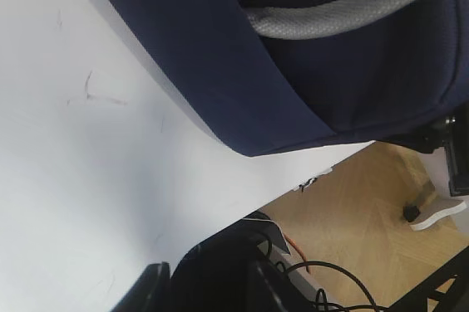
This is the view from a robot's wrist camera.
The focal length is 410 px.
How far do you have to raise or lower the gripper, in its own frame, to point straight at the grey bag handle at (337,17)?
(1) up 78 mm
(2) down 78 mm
1
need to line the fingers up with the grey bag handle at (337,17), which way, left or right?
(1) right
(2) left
1
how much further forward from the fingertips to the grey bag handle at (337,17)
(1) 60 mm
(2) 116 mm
2
